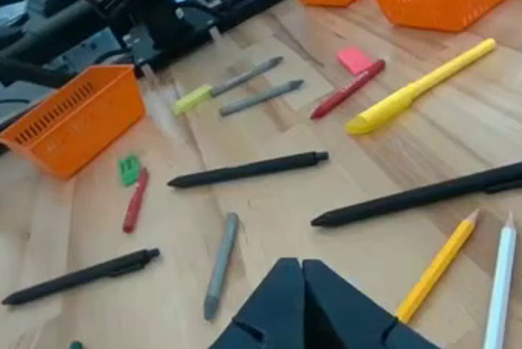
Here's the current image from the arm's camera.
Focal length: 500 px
For the orange pencil at column 432, row 267, what's the left/right correction for the gripper? I need it in meters. A rough figure will do. Use signs: + is left. Answer: -0.08
For the grey crayon at column 219, row 265, what's the left/right correction for the gripper? I need it in meters. A rough figure will do. Use signs: + is left. Answer: +0.04
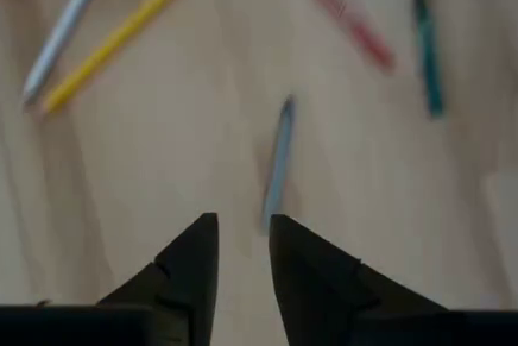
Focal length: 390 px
For the grey crayon at column 277, row 165, what's the left/right correction for the gripper? I need it in meters. A rough figure will do. Use signs: + is left. Answer: -0.03
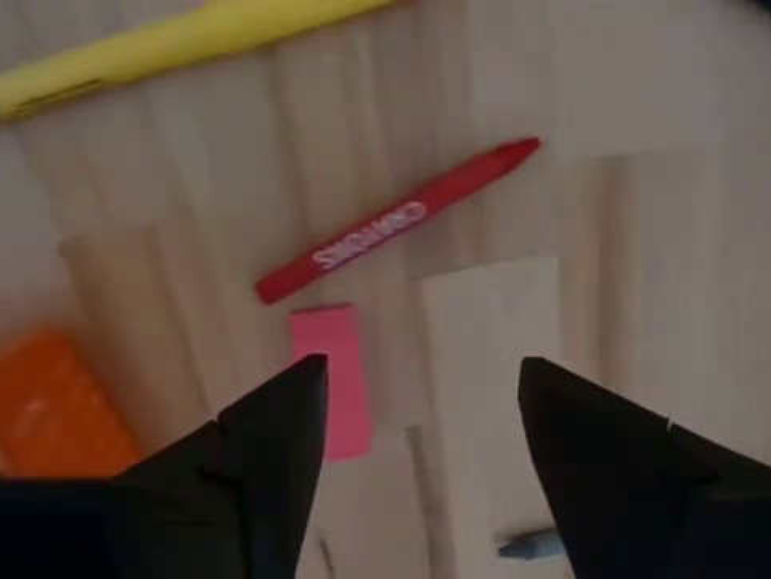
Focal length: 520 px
For the orange bin at column 15, row 402, what's the left/right correction for the gripper? I need it in meters. A rough figure will do. Positive means left. Answer: +0.10
